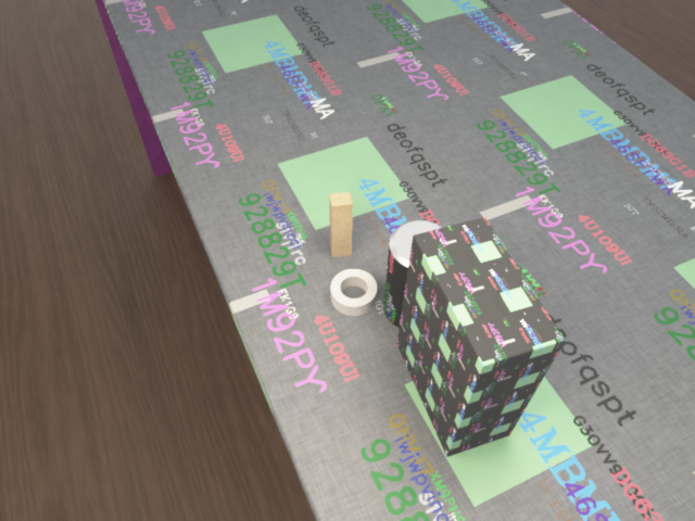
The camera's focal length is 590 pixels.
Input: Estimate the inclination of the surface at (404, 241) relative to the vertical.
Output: about 90 degrees
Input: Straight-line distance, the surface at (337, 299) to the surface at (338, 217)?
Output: about 0.094 m
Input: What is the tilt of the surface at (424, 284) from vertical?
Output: about 0 degrees
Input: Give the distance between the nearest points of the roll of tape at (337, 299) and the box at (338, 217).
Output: about 0.035 m
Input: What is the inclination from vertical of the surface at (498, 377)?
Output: about 0 degrees
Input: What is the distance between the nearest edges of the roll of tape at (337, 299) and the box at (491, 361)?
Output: about 0.054 m
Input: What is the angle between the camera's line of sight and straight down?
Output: about 38 degrees
